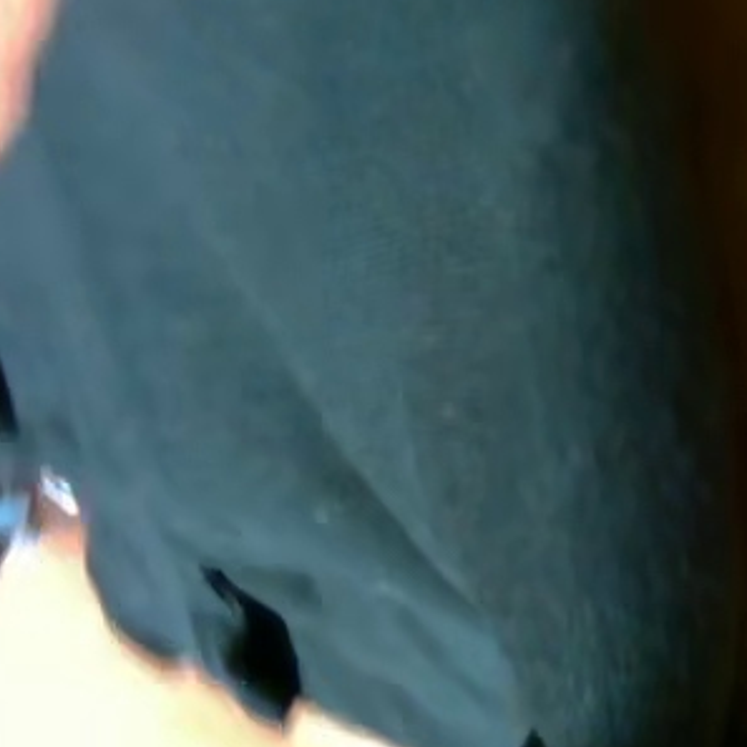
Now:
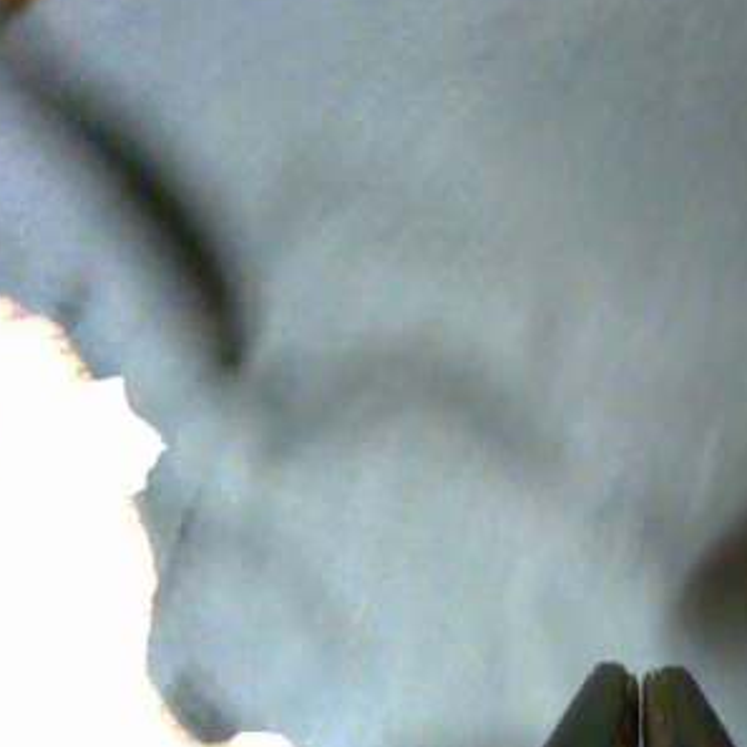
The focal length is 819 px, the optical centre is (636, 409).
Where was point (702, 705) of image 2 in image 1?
on the gripper
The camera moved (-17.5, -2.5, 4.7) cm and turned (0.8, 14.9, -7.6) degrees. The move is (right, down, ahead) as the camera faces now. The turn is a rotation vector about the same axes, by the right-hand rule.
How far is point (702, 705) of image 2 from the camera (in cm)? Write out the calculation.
In image 1: it moves with the camera, so can't triangulate
Depth ≈ 8.0 cm
